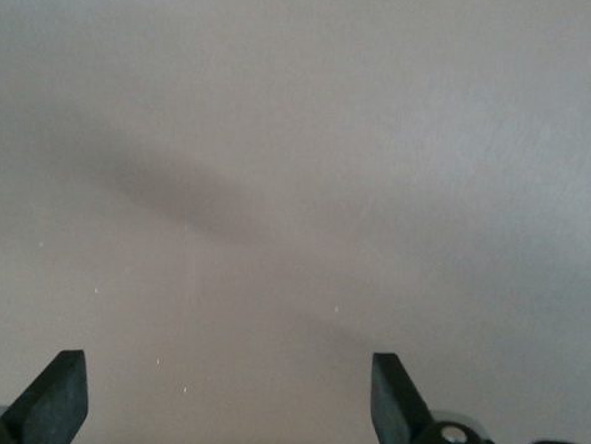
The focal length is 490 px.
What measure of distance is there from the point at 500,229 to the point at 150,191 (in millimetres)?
203

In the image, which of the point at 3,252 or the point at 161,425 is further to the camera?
the point at 161,425

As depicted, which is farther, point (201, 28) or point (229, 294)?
point (229, 294)

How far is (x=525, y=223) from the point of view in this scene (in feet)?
0.949

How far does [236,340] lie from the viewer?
0.302 metres

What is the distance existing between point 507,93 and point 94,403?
0.312 m

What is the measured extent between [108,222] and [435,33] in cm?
21.0

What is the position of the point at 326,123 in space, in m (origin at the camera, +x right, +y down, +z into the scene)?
(0.017, -0.055, 0.267)

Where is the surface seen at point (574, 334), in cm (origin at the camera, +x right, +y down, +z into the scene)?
(16.9, 6.8, 31.1)

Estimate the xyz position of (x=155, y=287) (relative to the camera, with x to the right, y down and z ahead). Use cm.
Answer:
(-8.5, 3.9, 29.0)

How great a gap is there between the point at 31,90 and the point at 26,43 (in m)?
0.025

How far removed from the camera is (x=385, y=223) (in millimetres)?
285

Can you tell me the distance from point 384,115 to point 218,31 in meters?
0.101

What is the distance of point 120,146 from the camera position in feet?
0.870

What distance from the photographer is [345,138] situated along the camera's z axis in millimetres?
270

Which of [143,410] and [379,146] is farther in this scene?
[143,410]

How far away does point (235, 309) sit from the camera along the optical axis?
0.296m

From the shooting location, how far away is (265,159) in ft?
0.890

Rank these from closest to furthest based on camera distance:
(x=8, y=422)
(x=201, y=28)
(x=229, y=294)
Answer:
(x=8, y=422)
(x=201, y=28)
(x=229, y=294)

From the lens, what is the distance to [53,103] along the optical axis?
257 millimetres

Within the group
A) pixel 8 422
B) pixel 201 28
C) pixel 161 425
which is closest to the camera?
pixel 8 422

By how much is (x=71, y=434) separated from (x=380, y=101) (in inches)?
8.32

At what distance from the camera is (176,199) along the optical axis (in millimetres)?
275
